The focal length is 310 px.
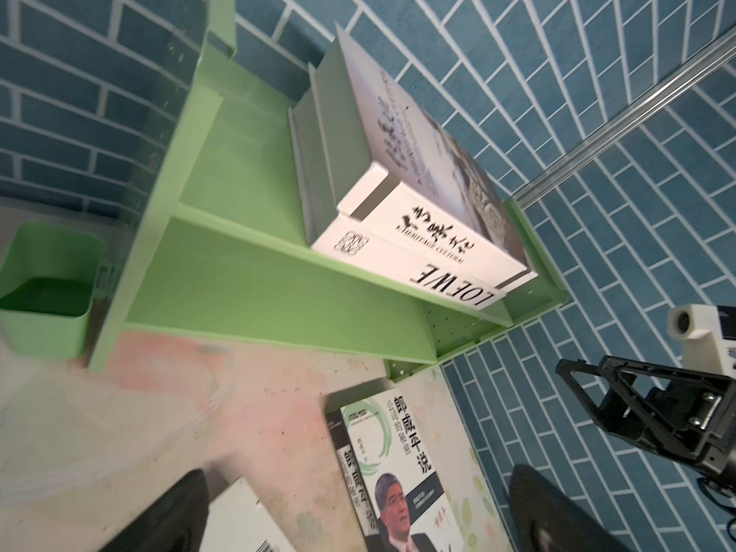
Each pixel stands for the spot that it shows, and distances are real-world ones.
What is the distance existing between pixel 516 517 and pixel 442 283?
0.873ft

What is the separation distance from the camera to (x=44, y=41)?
0.290 meters

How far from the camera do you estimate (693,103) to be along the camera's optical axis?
0.619 meters

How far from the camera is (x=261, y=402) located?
43.9 centimetres

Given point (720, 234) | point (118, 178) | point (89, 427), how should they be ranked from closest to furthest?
point (89, 427) → point (118, 178) → point (720, 234)

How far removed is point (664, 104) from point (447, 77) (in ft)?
1.616

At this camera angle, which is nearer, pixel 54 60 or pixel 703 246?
pixel 54 60

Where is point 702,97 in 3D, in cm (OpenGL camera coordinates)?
(60.6, 30.0, -61.3)

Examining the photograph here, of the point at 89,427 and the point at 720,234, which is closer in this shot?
the point at 89,427

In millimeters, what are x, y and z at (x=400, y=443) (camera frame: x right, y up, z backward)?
(57, -278, -529)

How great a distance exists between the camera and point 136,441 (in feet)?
1.048

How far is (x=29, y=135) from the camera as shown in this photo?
34.2 cm

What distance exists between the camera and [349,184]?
21.5 cm

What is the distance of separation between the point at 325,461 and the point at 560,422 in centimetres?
54.7

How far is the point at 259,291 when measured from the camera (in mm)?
380

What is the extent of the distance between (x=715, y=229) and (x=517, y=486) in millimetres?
762

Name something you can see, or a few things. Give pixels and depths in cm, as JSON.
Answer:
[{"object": "small green cup", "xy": [47, 291], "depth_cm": 32.4}]

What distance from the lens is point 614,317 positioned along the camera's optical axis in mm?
647
